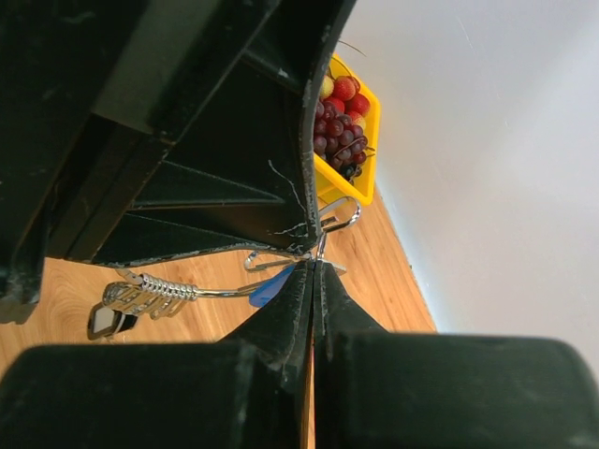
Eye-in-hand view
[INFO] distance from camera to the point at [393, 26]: 688 millimeters
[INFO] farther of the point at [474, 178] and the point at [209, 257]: the point at [474, 178]
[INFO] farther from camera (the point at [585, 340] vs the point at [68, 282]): the point at [585, 340]
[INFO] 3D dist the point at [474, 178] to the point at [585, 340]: 299 millimeters
